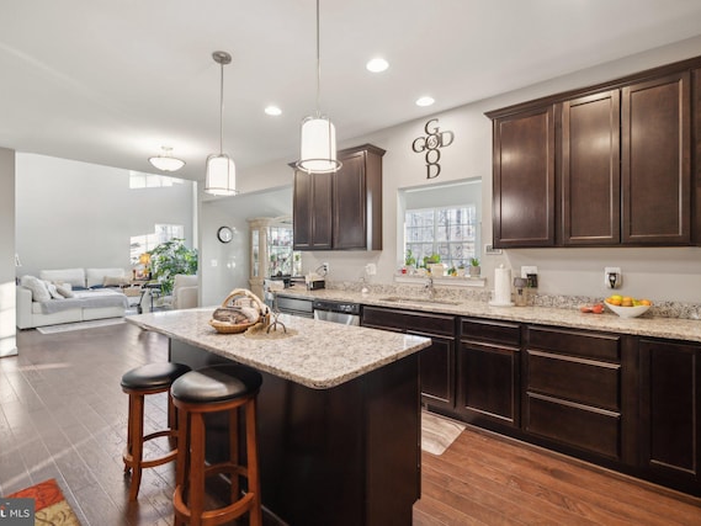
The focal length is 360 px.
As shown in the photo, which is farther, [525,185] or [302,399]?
[525,185]

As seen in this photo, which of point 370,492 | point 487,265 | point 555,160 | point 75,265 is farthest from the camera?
point 75,265

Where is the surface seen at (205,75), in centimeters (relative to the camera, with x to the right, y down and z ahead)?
(-117, -150, 286)

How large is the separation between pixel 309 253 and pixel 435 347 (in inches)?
97.4

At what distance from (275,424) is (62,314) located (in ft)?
23.0

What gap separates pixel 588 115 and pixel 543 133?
0.94 feet

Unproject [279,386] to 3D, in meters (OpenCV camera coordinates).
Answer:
(-0.36, 0.62, 1.79)

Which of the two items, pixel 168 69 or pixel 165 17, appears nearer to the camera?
pixel 165 17

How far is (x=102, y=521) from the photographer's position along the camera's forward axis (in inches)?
69.3

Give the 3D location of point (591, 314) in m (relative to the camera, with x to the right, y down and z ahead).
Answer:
(1.71, 0.37, 2.58)

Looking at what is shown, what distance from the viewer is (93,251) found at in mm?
8916

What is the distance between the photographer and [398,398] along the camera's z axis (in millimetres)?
1651

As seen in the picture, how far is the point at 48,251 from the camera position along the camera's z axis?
8249mm

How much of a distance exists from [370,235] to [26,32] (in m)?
3.05

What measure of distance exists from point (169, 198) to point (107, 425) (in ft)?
29.2

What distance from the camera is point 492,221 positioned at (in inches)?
123

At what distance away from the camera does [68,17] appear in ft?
7.12

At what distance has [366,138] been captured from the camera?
13.9 feet

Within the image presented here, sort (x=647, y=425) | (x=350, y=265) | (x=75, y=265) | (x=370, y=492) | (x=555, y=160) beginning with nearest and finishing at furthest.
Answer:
(x=370, y=492) < (x=647, y=425) < (x=555, y=160) < (x=350, y=265) < (x=75, y=265)

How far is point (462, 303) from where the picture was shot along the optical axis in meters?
3.25

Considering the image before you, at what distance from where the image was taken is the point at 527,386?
2.49 meters

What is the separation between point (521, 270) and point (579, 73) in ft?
5.24

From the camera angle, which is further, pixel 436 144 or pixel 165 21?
pixel 436 144
